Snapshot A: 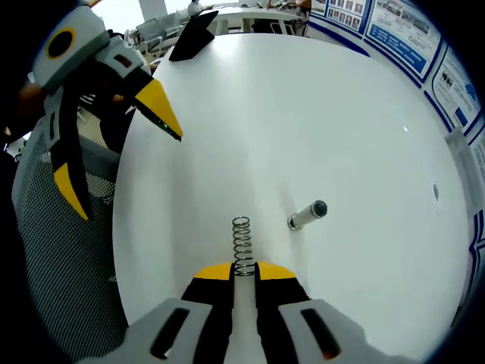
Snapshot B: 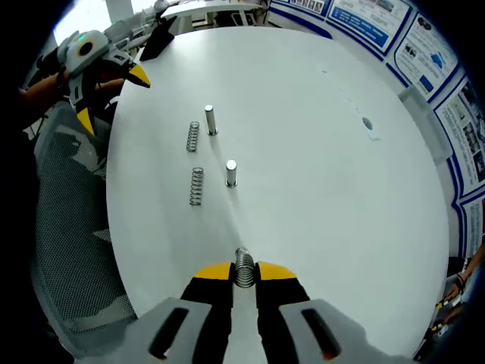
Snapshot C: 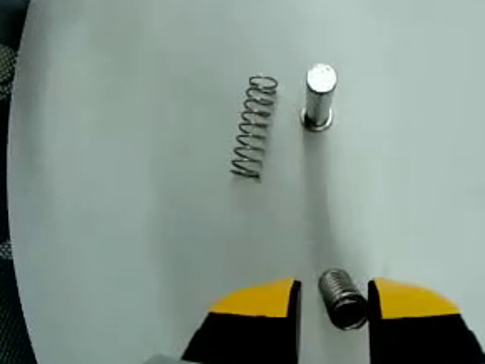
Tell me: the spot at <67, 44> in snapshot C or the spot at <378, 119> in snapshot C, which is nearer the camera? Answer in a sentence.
Looking at the spot at <67, 44> in snapshot C and the spot at <378, 119> in snapshot C, what sits nearer the lens is the spot at <378, 119> in snapshot C.
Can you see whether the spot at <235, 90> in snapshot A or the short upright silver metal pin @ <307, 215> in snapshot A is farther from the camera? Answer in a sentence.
From the camera's viewpoint, the farther of the spot at <235, 90> in snapshot A and the short upright silver metal pin @ <307, 215> in snapshot A is the spot at <235, 90> in snapshot A.
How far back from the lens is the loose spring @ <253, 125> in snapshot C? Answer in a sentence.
Looking through the camera, the loose spring @ <253, 125> in snapshot C is about 186 mm away.
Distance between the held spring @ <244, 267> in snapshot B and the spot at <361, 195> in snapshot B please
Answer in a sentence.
The 3D distance between the held spring @ <244, 267> in snapshot B and the spot at <361, 195> in snapshot B comes to 252 mm.
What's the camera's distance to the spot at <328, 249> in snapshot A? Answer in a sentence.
The spot at <328, 249> in snapshot A is at a depth of 137 mm.
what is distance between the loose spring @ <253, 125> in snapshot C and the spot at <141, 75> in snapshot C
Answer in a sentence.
The spot at <141, 75> in snapshot C lies at a distance from the loose spring @ <253, 125> in snapshot C of about 76 mm.
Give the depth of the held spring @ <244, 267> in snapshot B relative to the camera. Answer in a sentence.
The z-distance from the camera to the held spring @ <244, 267> in snapshot B is 109 mm.
